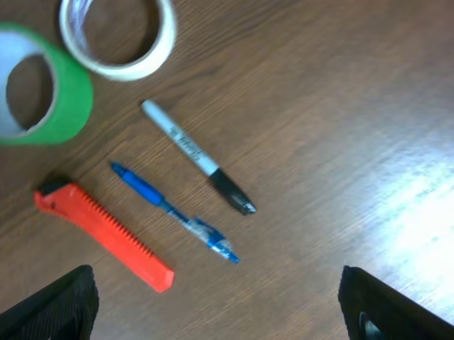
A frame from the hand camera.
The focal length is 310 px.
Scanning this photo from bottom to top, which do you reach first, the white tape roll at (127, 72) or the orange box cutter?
The orange box cutter.
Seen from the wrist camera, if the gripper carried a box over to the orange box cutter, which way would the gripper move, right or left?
Left.
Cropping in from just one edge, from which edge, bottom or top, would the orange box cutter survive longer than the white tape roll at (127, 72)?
Top.
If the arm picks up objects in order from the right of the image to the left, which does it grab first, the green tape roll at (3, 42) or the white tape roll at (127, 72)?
The white tape roll.
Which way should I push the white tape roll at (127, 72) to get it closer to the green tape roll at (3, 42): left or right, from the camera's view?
Left.
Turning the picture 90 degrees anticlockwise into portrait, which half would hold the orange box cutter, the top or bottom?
Bottom.
